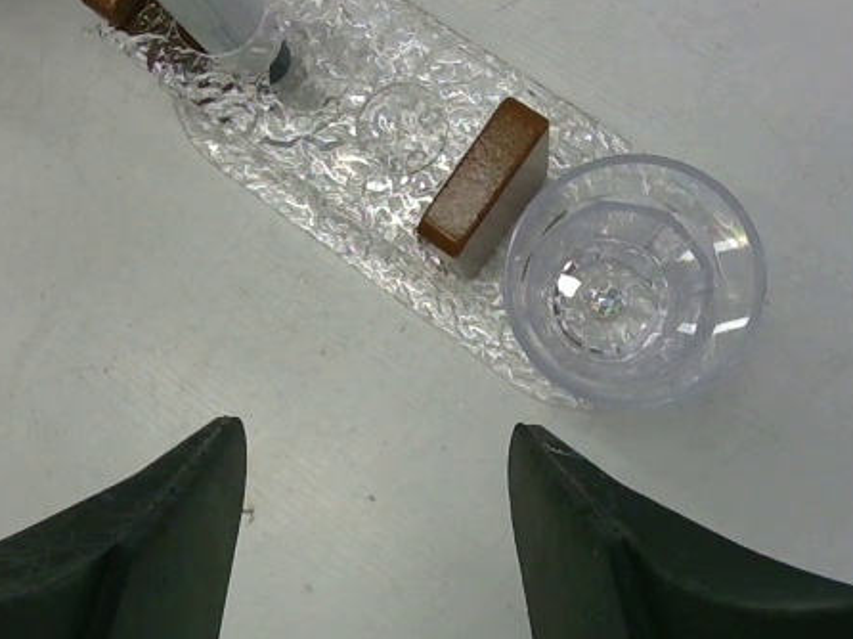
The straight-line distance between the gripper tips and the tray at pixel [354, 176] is 0.229 m.
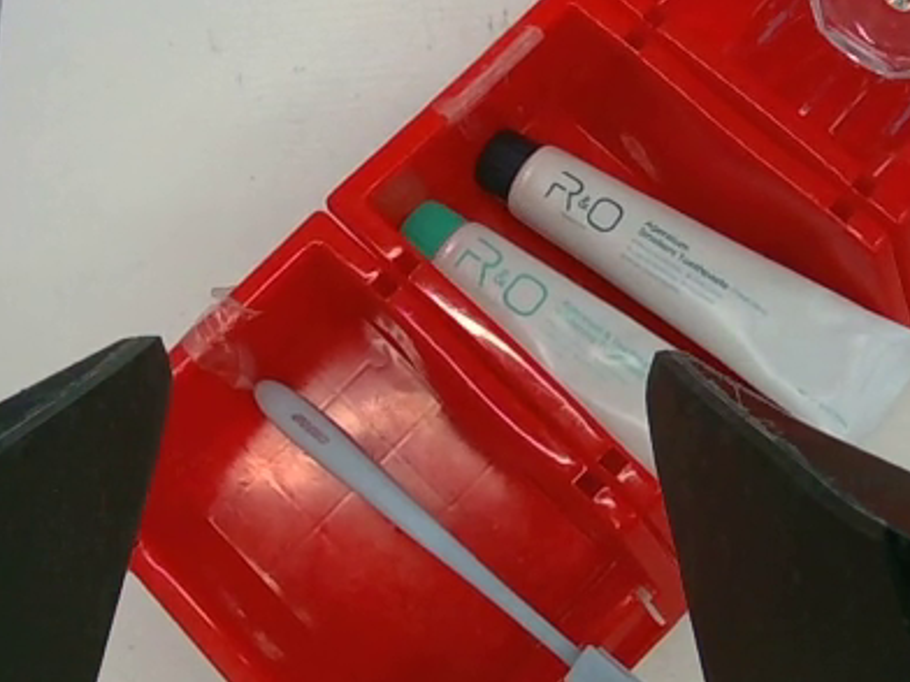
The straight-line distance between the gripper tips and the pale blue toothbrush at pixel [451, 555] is 0.183 m.
